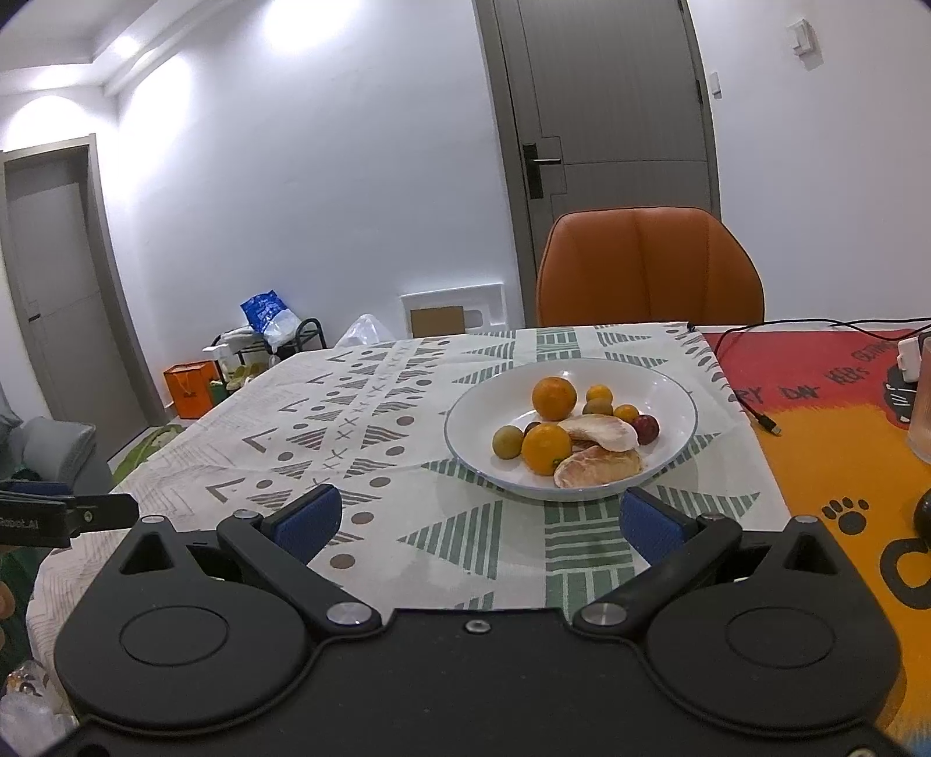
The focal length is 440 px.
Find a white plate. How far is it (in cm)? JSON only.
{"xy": [496, 403], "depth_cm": 41.3}
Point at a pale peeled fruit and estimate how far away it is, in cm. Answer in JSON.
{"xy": [609, 432], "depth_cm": 30.8}
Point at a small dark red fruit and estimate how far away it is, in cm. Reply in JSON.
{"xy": [651, 435], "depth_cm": 33.4}
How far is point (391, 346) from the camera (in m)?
0.68
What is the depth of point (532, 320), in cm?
188.0
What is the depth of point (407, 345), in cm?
67.8
